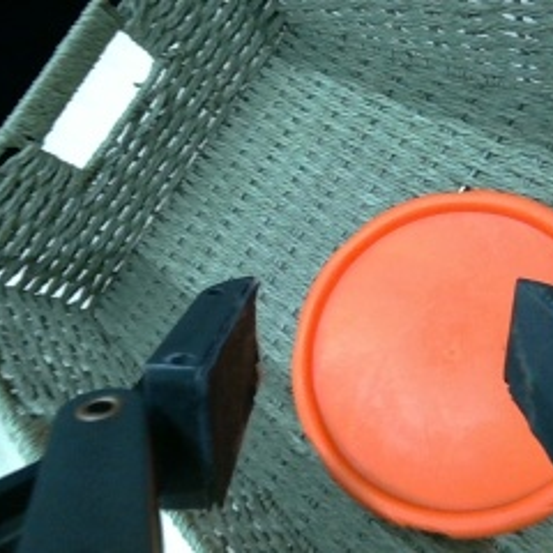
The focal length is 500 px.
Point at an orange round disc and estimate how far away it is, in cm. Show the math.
Location: (457, 355)
Edges: (385, 519), (521, 199)
Size in the image = sqrt((521 - 385)^2 + (519 - 199)^2) = 348 px
Actual size ≈ 14.6 cm
Depth = focal length * actual size / size in the image = 500 * 14.6 / 348 = 21.0 cm
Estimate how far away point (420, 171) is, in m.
0.272
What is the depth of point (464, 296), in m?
0.227
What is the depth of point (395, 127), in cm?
28.9
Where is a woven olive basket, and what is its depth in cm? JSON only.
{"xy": [194, 150], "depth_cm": 34.8}
